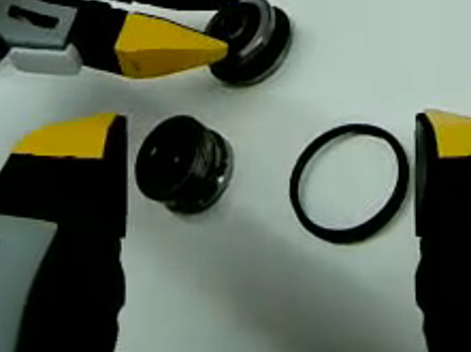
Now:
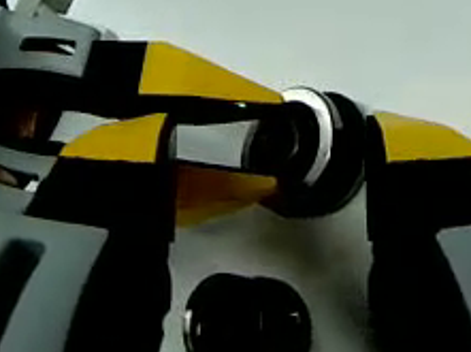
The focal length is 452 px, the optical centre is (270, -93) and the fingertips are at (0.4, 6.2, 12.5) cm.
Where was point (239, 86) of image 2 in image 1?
out of view
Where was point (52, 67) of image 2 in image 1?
out of view
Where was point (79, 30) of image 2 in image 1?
out of view
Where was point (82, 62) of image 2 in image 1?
out of view
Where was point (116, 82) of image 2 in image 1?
out of view
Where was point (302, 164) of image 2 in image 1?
[242, 41]
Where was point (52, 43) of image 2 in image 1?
out of view
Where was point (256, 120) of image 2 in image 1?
[218, 11]
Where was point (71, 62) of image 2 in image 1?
out of view
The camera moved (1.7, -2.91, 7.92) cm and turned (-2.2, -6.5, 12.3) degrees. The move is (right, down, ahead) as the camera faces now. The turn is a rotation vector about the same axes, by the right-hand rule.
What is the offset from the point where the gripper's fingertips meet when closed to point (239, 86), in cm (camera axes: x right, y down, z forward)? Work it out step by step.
In image 1: out of view, so can't triangulate
Depth ≈ 13.3 cm
Right of the camera ≈ -1.0 cm
Down from the camera ≈ 5.6 cm
Offset = (right, down, depth) - fingertips = (-1.0, 5.6, 13.3) - (0.4, 6.2, 12.5) = (-1.4, -0.6, 0.8) cm
Between the fingers? maybe
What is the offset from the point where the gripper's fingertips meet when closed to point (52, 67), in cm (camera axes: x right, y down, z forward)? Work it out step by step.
In image 1: out of view, so can't triangulate
Depth ≈ 13.7 cm
Right of the camera ≈ -7.6 cm
Down from the camera ≈ 5.6 cm
Offset = (right, down, depth) - fingertips = (-7.6, 5.6, 13.7) - (0.4, 6.2, 12.5) = (-8.0, -0.6, 1.2) cm
Between the fingers? no
